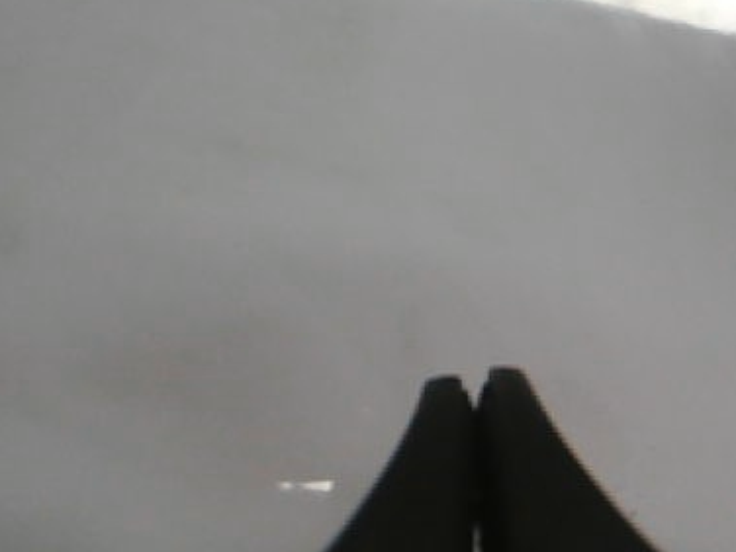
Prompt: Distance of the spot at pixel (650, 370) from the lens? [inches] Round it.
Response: 7 inches

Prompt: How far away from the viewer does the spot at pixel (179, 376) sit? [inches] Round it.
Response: 8 inches

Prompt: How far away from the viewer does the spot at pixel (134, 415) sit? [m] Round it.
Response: 0.19 meters

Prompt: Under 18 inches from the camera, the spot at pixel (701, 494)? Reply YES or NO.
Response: YES

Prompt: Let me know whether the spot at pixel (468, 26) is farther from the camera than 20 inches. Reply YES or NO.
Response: NO

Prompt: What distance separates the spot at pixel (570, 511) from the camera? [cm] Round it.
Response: 8 centimeters

